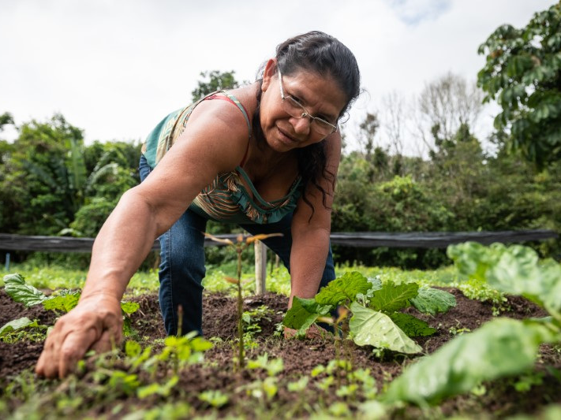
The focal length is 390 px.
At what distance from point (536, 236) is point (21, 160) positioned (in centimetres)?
1508

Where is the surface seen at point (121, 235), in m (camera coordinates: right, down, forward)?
(-0.47, 0.08, 1.17)

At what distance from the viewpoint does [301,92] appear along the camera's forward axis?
166 cm

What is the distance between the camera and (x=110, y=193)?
39.6ft

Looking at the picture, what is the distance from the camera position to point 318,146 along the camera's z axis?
6.99 ft

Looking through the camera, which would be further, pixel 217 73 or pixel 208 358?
pixel 217 73

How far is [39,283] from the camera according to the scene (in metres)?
4.90

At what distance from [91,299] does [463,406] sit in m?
0.94

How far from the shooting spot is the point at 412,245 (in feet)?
23.4

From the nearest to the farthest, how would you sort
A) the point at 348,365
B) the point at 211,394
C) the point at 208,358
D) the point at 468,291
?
the point at 211,394, the point at 348,365, the point at 208,358, the point at 468,291

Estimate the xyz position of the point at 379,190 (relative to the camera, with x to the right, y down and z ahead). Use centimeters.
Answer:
(275, -55, 1085)

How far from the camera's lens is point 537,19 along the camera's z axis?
746 centimetres

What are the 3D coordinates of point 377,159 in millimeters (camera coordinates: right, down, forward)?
(3460, -1802, 13995)

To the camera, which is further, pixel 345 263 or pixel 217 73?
pixel 217 73

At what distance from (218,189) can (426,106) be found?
56.1ft

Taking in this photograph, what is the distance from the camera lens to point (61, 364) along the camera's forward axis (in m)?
0.93

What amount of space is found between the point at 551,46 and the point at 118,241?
8626mm

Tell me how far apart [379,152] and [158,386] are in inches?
549

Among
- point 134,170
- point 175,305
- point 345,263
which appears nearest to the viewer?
point 175,305

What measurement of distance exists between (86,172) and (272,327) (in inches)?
502

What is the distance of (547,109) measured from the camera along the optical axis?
667cm

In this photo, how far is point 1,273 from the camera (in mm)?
6172

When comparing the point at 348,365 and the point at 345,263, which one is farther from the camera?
the point at 345,263
